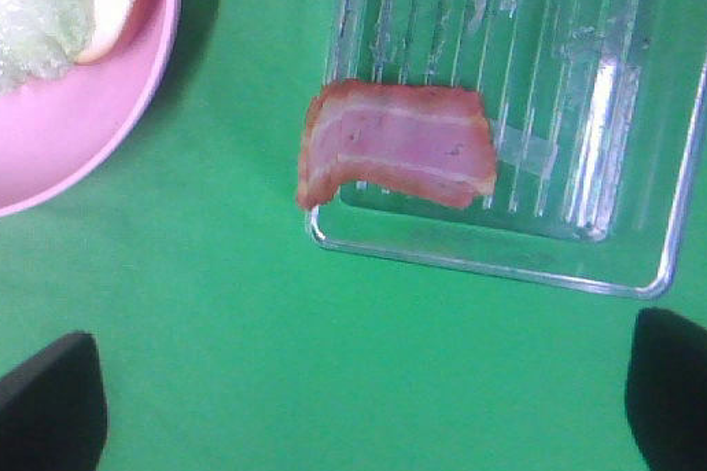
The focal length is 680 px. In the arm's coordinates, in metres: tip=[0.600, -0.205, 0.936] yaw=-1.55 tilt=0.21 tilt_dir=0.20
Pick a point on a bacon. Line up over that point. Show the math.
Bacon: at (409, 140)
Where the gripper would land: (359, 197)
Error right in the picture ≈ 0.021 m
Error up in the picture ≈ 0.027 m
Picture right, in the arm's axes = (cos(yaw), sin(yaw)) = (cos(-1.55), sin(-1.55)) = (0.021, -1.000)
Picture up, in the arm's axes = (-sin(yaw), cos(yaw)) = (1.000, 0.021)
Move = error right × picture right + error up × picture up = 0.021 × (0.021, -1.000) + 0.027 × (1.000, 0.021) = (0.027, -0.020) m
New position = tip + move = (0.600, -0.205) + (0.027, -0.020) = (0.627, -0.225) m
Length of the move = √(0.027² + (-0.020)²) = 0.034 m
Already lined up (within 0.02 m)? 0.034 ≥ 0.02, so no
